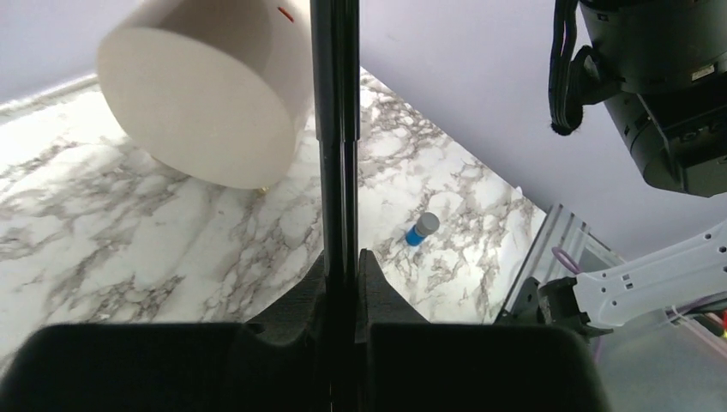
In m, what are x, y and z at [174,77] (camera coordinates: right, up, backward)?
(-0.199, 0.137, -0.380)

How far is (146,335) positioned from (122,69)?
0.452 meters

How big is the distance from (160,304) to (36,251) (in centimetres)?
15.4

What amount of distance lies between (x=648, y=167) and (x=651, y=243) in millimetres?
675

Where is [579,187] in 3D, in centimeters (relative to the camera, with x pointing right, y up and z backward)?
(41.9, 4.5, -72.6)

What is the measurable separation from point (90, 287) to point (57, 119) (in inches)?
10.41

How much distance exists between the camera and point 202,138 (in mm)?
452

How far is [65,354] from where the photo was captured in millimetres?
32

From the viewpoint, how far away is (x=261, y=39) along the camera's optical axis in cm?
37.8

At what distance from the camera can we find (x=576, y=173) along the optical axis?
0.715m

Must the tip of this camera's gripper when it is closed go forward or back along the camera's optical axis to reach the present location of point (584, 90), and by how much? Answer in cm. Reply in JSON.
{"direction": "forward", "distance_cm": 2.2}

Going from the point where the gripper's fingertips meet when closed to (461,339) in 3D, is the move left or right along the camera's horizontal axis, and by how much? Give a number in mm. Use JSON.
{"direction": "right", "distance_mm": 16}

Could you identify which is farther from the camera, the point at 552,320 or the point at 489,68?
the point at 489,68

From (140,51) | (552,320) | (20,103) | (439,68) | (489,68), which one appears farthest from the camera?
(439,68)

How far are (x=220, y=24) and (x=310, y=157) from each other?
0.965 ft

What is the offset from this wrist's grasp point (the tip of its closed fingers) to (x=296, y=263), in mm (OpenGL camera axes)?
(-94, -56, -380)

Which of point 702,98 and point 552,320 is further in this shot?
point 552,320

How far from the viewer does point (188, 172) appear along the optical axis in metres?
0.523

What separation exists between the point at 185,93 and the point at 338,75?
1.252 ft

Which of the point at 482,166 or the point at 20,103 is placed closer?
the point at 20,103

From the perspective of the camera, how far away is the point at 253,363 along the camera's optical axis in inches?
1.47

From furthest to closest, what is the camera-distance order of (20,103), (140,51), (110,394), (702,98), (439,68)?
(439,68)
(20,103)
(140,51)
(702,98)
(110,394)

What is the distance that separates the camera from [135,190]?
0.507 metres

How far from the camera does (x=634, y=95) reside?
183mm

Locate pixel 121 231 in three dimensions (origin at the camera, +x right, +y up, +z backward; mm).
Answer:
(-317, -27, -474)

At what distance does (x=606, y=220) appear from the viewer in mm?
736

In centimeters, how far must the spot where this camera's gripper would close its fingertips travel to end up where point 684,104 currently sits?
15.8
